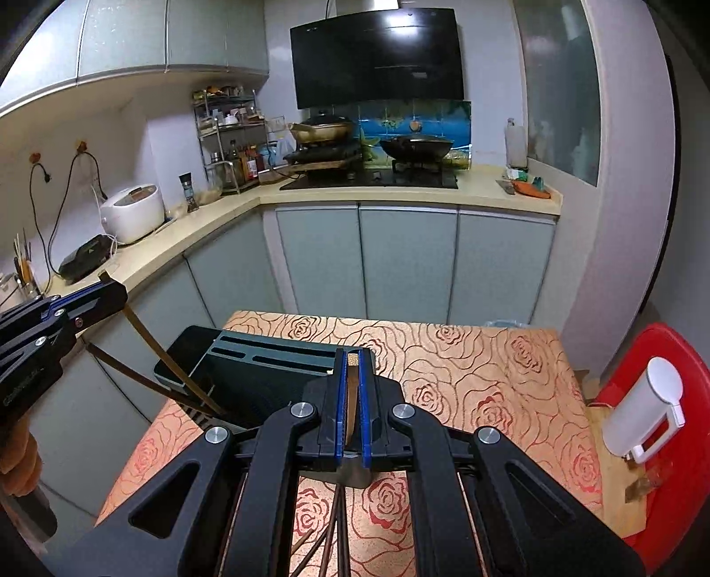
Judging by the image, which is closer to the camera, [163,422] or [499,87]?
[163,422]

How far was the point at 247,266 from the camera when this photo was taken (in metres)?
1.080

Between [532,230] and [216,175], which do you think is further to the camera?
[216,175]

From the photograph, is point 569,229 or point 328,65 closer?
point 569,229

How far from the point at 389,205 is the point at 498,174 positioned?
71.1 cm

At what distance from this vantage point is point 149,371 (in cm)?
62.9

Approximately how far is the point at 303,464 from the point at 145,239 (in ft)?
3.667

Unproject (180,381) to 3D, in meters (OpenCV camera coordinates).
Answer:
(-0.160, 0.084, 0.208)

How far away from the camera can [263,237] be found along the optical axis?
1166 millimetres

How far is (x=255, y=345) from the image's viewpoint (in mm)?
237

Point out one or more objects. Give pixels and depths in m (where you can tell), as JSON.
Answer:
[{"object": "utensil holder", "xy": [266, 377], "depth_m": 0.220}, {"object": "rose-patterned tablecloth", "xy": [466, 377], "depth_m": 0.367}, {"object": "white kettle", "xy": [648, 409]}]

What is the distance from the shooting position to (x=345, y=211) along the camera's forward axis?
1.005 m

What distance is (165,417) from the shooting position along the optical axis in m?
0.330

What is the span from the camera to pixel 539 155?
89.8 centimetres

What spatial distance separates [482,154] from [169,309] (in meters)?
1.538

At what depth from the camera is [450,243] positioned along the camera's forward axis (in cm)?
94.9

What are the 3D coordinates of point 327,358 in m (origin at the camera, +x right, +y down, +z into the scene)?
(-0.020, 0.054, 0.214)

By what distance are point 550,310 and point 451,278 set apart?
419mm
